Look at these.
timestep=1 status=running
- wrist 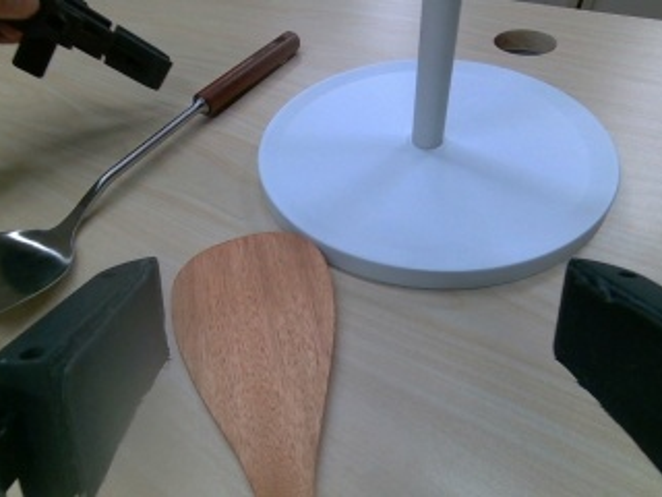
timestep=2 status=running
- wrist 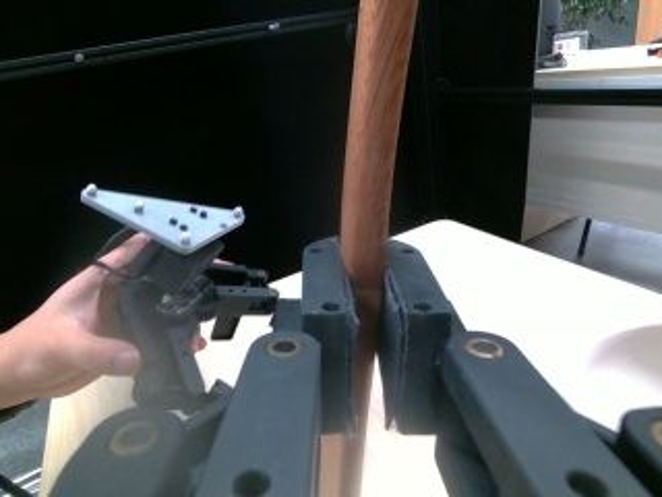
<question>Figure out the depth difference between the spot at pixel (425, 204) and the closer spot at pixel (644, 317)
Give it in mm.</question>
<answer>1127 millimetres</answer>
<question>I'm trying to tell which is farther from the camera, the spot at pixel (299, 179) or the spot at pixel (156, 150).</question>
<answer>the spot at pixel (299, 179)</answer>
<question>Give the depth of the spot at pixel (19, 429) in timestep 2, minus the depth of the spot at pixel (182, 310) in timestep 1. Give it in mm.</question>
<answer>1254 millimetres</answer>
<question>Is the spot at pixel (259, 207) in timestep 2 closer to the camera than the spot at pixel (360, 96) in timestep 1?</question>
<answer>nope</answer>
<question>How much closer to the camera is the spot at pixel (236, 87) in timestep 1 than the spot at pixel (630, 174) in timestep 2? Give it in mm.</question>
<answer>1039 millimetres</answer>
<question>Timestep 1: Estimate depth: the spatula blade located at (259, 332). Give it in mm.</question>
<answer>194 millimetres</answer>
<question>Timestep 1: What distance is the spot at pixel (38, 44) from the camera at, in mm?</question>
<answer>270 millimetres</answer>
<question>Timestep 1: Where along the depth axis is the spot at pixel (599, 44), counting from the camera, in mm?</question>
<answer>360 millimetres</answer>
